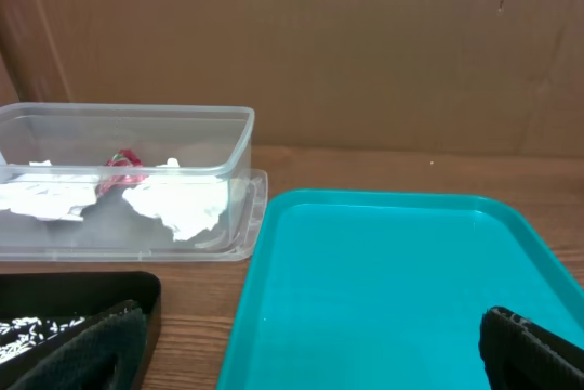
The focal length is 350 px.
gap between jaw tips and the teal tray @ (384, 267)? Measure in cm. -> 27.4
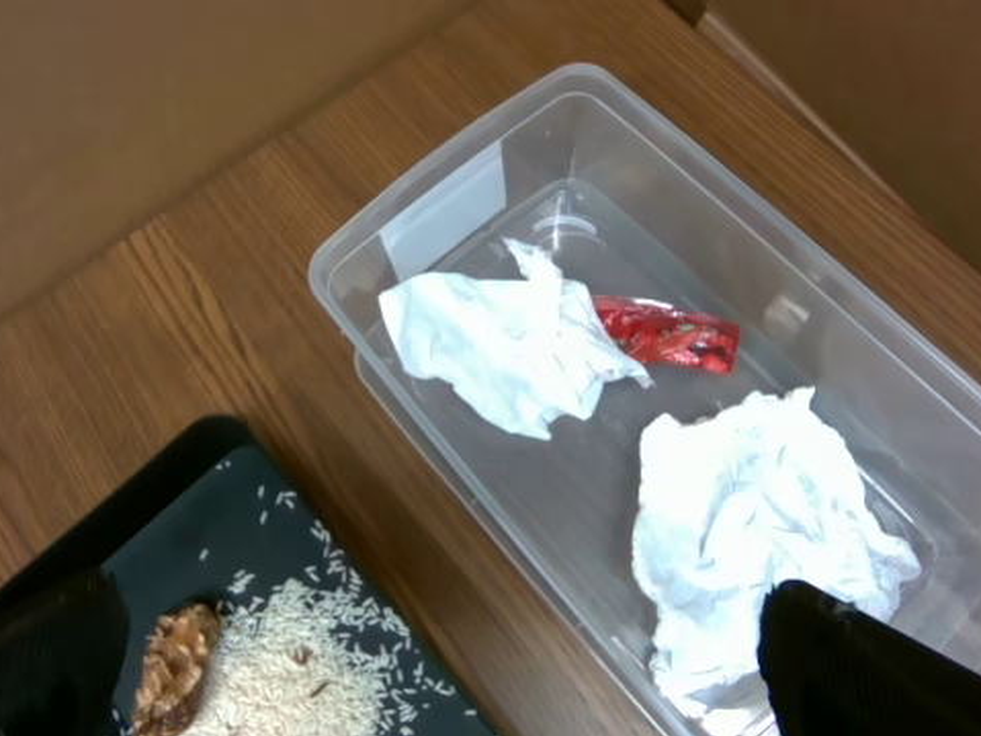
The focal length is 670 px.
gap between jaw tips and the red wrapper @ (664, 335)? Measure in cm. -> 30.8
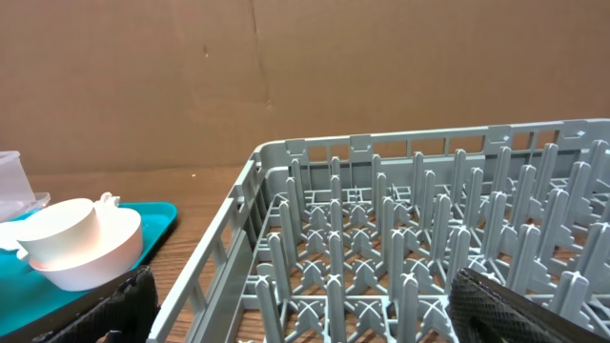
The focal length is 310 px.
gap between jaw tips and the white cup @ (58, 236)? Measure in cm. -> 34.1
